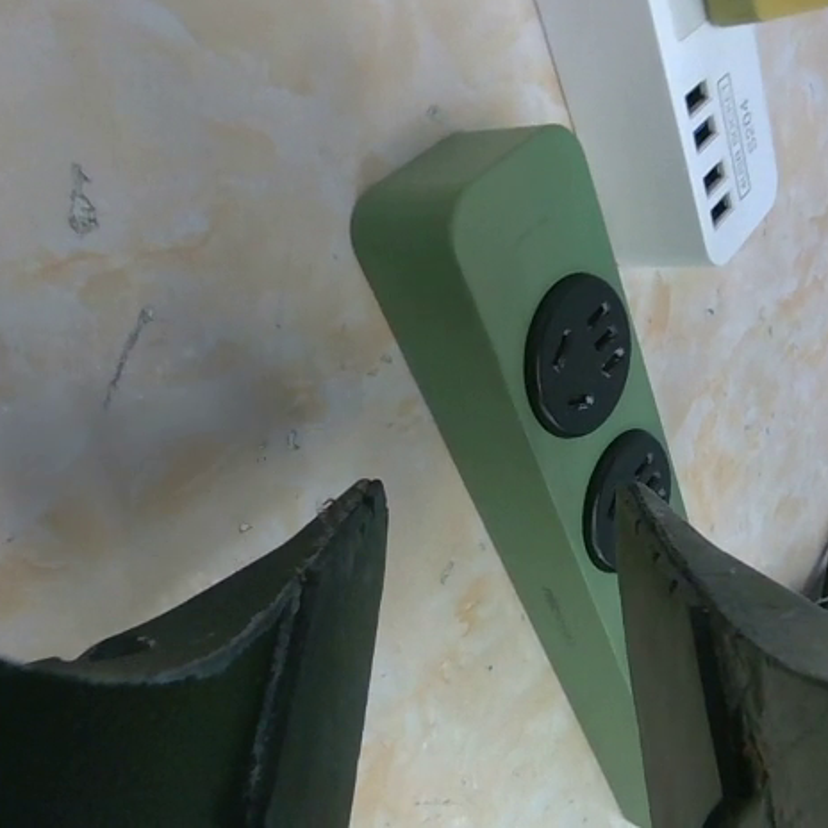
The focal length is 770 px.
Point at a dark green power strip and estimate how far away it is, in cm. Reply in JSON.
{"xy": [479, 225], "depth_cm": 14.5}
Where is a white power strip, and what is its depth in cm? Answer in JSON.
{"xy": [657, 70], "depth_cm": 18.1}
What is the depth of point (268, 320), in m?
0.147
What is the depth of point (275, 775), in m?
0.073
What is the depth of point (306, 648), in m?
0.084
